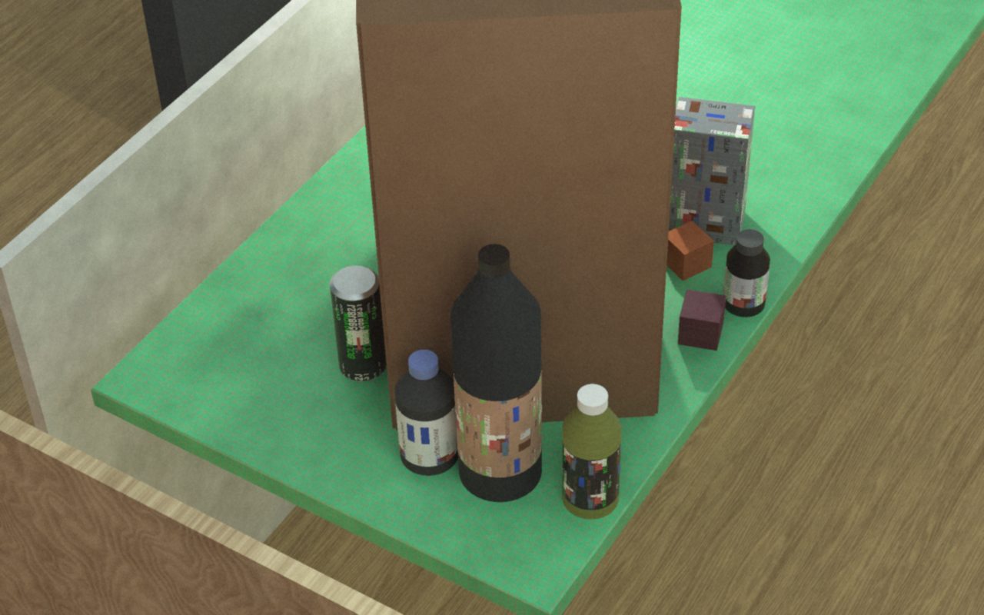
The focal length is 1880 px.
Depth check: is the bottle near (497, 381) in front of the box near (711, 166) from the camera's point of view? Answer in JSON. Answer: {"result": true}
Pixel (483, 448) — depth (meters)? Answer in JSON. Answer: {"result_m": 1.90}
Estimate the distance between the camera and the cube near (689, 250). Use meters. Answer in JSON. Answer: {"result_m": 2.16}
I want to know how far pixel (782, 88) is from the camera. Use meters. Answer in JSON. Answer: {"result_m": 2.44}
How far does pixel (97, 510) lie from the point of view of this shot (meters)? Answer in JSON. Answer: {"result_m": 1.81}
